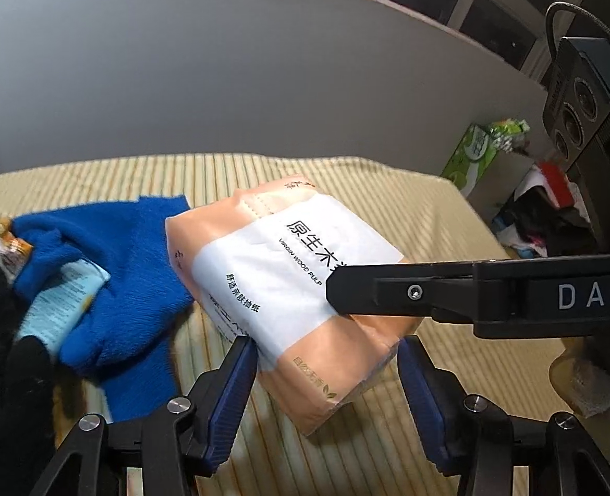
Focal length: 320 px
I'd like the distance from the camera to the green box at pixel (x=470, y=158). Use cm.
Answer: 72.0 centimetres
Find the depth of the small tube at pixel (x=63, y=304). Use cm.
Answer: 14.3 centimetres
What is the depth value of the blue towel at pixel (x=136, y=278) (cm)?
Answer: 16.8 centimetres
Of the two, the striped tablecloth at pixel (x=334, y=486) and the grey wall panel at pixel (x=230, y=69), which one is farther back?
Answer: the grey wall panel
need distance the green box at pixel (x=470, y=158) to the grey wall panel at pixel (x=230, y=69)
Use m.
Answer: 0.604 metres
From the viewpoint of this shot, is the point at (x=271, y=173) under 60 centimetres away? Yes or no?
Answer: yes
